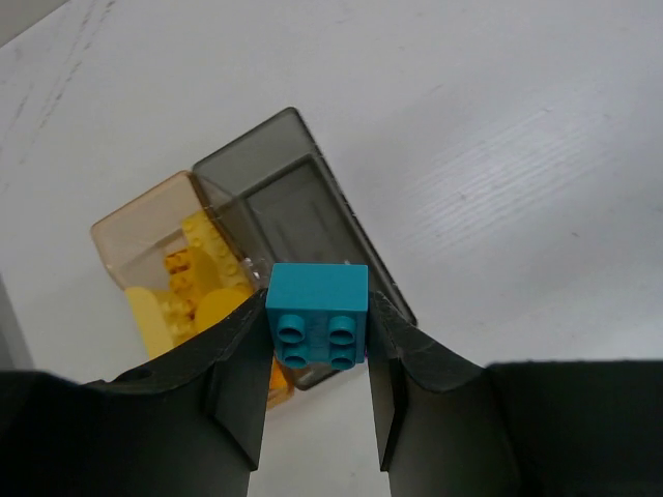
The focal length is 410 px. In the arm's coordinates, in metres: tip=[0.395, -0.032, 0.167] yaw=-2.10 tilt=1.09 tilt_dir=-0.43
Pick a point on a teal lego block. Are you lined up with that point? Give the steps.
Teal lego block: pixel (316, 305)
Where the gripper would land if lowered straight down: (318, 298)
Gap right in the image ≈ 0.004 m
Gap up in the image ≈ -0.006 m
Image right, in the arm's axes = (cos(yaw), sin(yaw)) = (cos(-2.10), sin(-2.10)) = (-0.505, -0.863)
Image up, in the arm's axes = (-sin(yaw), cos(yaw)) = (0.863, -0.505)
Move = gap right * image right + gap up * image up = 0.004 * (-0.505, -0.863) + (-0.006) * (0.863, -0.505) = (-0.007, 0.000) m
Target = tip + move = (0.395, -0.032) + (-0.007, 0.000) = (0.388, -0.032) m
Length of the move = sqrt((-0.007)^2 + 0.000^2) = 0.007 m
Lined up (within 0.02 m)? 0.007 < 0.02, so yes
